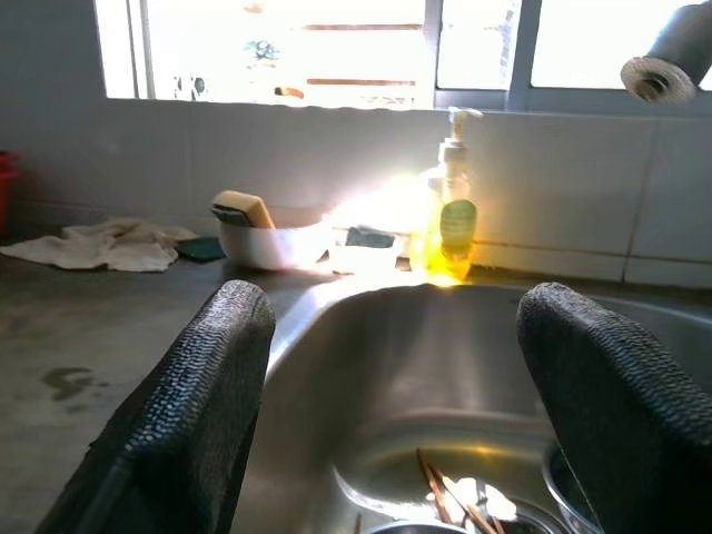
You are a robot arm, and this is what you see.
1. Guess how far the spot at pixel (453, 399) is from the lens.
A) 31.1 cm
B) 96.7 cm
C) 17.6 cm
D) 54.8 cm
D
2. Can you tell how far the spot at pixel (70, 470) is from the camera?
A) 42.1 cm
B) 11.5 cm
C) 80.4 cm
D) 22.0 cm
D
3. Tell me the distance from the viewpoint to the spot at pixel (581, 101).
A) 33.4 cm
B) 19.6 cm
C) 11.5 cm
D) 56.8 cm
D
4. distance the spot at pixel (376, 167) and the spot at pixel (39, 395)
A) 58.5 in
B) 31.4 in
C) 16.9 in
C
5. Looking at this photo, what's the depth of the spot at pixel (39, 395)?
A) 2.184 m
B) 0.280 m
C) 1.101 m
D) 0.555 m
B
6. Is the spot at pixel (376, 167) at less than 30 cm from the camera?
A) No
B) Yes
A
